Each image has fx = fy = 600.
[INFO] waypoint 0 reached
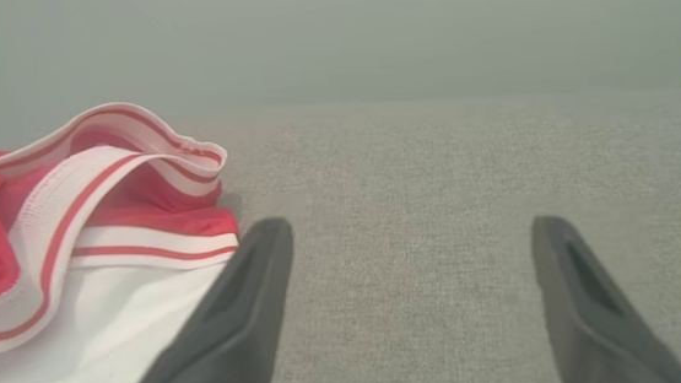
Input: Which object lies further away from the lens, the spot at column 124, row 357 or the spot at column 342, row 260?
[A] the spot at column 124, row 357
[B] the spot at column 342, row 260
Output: [B] the spot at column 342, row 260
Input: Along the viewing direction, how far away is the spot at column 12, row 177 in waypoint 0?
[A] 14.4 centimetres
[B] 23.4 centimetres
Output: [B] 23.4 centimetres
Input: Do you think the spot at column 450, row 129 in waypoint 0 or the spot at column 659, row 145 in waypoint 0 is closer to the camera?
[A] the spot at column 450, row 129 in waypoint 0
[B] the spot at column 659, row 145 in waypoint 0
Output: [B] the spot at column 659, row 145 in waypoint 0
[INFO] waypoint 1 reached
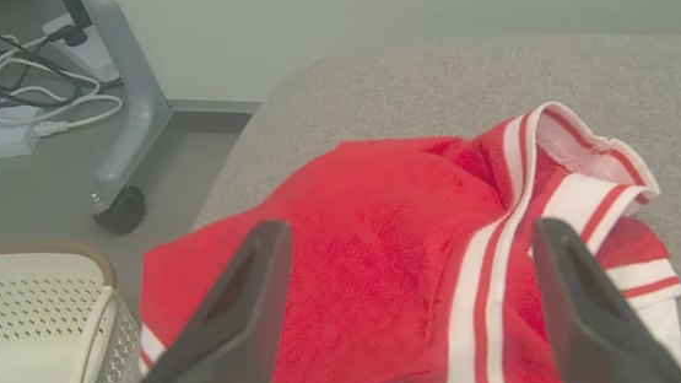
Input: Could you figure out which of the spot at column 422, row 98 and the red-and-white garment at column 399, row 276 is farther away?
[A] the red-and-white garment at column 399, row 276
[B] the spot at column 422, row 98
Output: [B] the spot at column 422, row 98
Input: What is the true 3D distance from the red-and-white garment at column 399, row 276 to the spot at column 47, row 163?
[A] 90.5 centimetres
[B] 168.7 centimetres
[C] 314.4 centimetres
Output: [A] 90.5 centimetres
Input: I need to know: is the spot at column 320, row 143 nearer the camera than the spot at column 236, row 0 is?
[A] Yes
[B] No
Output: [A] Yes
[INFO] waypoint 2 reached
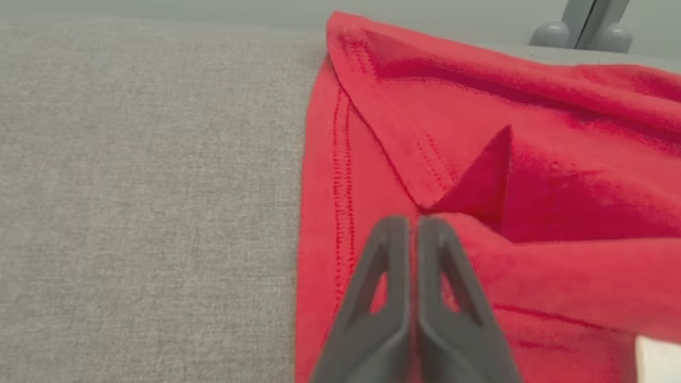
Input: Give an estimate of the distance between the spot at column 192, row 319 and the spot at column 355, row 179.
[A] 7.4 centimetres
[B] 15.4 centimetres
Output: [A] 7.4 centimetres
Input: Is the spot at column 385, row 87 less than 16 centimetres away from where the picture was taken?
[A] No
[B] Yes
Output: [A] No
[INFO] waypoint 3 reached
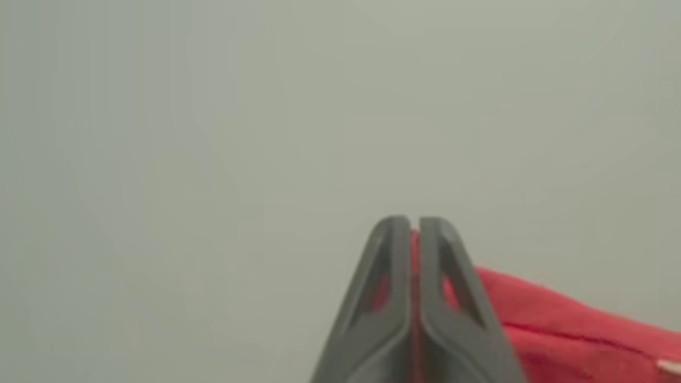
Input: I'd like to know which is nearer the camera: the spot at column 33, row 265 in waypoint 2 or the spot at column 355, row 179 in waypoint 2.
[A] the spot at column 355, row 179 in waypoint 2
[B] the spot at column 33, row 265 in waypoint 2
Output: [B] the spot at column 33, row 265 in waypoint 2
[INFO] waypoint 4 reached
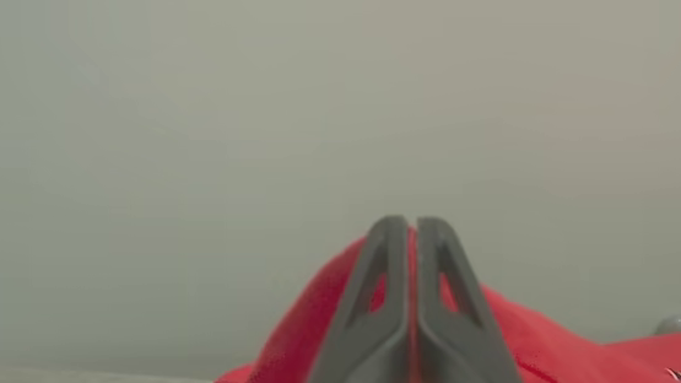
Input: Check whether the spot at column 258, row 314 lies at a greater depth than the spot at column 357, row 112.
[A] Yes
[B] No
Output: [A] Yes
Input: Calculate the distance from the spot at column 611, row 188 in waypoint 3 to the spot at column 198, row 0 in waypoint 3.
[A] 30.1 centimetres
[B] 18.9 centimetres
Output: [A] 30.1 centimetres
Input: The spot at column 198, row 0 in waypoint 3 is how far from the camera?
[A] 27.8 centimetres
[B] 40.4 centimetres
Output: [B] 40.4 centimetres
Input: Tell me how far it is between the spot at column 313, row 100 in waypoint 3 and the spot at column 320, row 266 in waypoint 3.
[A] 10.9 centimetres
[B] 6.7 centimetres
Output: [A] 10.9 centimetres
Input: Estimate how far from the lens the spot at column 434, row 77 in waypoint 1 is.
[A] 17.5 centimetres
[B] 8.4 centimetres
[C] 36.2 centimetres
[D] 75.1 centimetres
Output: [C] 36.2 centimetres
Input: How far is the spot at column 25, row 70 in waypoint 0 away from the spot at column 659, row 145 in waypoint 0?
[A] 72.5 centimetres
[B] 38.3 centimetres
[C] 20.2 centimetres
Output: [A] 72.5 centimetres
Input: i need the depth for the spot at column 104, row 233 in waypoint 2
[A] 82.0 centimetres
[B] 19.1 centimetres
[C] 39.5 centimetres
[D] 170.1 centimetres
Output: [B] 19.1 centimetres
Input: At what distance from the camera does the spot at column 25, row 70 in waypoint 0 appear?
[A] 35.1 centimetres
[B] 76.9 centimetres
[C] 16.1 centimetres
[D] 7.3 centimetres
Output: [B] 76.9 centimetres
